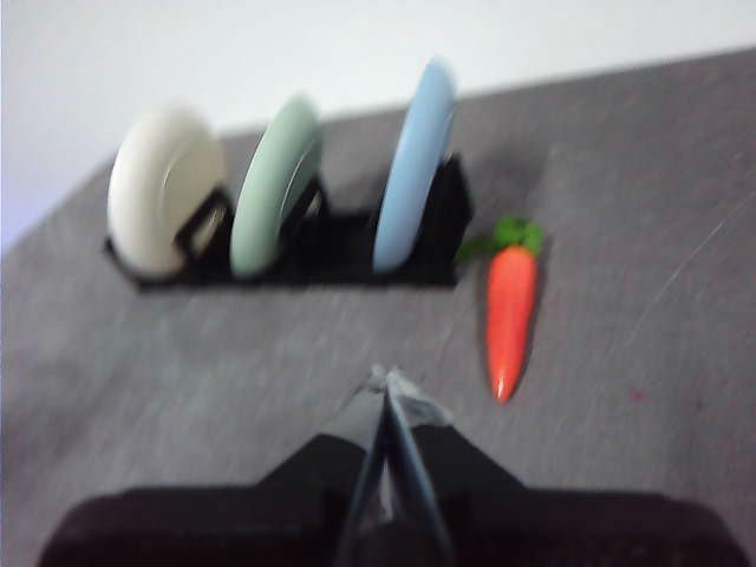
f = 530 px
Tell me whether the jaws would still fall short of the carrot seen at (x=510, y=305) once pushed 500 mm along their axis. Yes or no?

no

